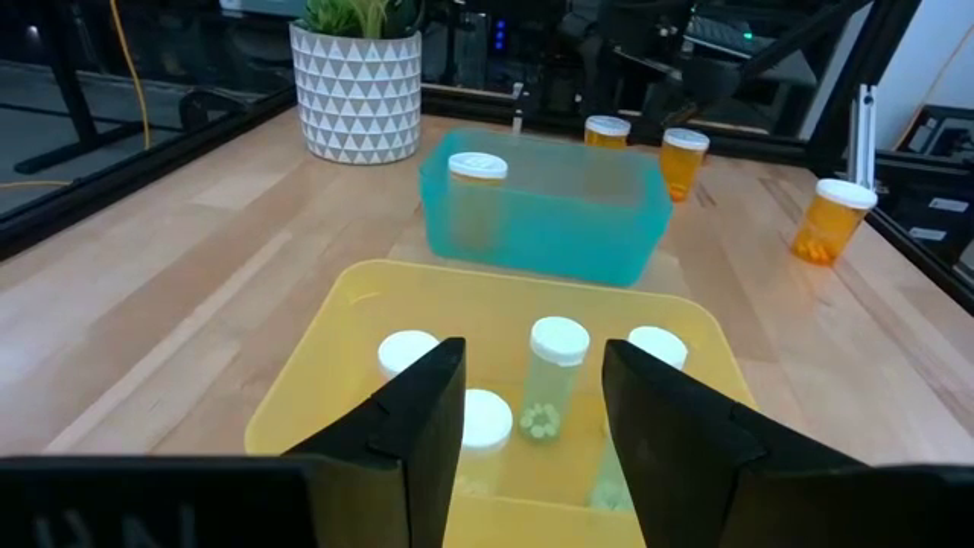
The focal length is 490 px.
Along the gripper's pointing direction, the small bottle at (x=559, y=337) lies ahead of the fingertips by 4.2 in.
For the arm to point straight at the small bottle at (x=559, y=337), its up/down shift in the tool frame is 1.8 in down.
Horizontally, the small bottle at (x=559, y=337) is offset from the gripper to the right.
